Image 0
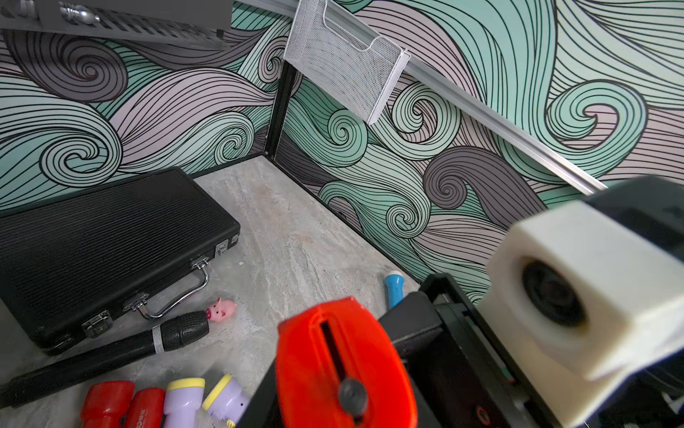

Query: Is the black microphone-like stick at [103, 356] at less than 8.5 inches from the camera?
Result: No.
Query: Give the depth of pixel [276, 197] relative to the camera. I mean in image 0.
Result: 26.7 inches.
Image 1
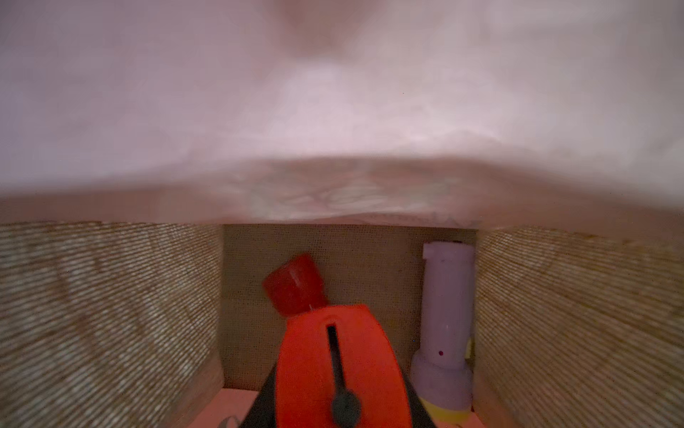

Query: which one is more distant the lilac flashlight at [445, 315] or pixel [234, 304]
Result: Pixel [234, 304].
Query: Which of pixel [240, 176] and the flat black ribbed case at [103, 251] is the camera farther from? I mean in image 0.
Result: Pixel [240, 176].
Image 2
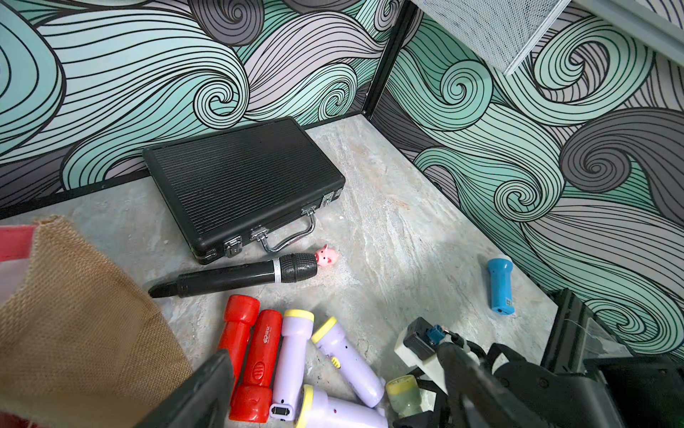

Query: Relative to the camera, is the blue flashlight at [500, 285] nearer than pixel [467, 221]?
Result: Yes.
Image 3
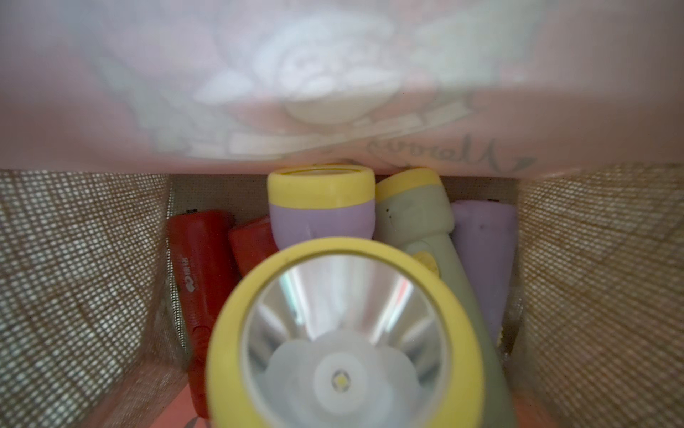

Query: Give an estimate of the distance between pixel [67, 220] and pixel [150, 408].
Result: 4.2 inches.
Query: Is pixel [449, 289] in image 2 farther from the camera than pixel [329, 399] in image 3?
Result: Yes.
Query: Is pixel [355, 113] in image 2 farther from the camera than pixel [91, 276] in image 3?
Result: Yes.
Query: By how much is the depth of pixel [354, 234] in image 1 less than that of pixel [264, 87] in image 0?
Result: 18.0 inches.
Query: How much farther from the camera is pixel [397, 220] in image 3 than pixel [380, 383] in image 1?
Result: 2.2 inches.
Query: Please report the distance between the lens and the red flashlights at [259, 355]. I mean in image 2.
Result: 12.3 inches.
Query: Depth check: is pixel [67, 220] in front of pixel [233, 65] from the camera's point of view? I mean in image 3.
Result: No.
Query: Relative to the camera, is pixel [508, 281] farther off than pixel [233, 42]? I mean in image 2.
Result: Yes.
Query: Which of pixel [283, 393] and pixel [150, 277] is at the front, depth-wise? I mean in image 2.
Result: Pixel [283, 393].
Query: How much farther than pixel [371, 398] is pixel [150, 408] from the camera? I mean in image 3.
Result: 2.8 inches.
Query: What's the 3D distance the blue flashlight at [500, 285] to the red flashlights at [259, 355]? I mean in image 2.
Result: 19.2 inches.
